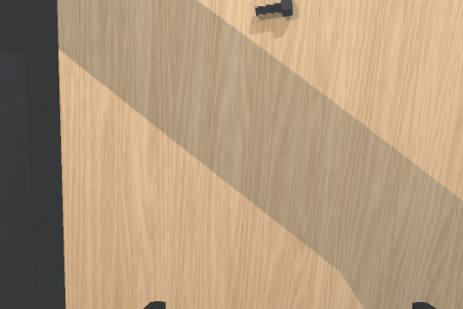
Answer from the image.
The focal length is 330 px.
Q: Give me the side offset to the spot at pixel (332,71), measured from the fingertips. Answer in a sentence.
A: Measured left/right from the fingertips, the spot at pixel (332,71) sits 5.1 cm to the right.
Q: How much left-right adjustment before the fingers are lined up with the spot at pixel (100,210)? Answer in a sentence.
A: The lateral move that lines the hand up with the spot at pixel (100,210) is 14.9 cm to the left.
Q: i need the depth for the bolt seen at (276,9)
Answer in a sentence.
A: The bolt seen at (276,9) lies at roughly 25.4 cm from the camera.
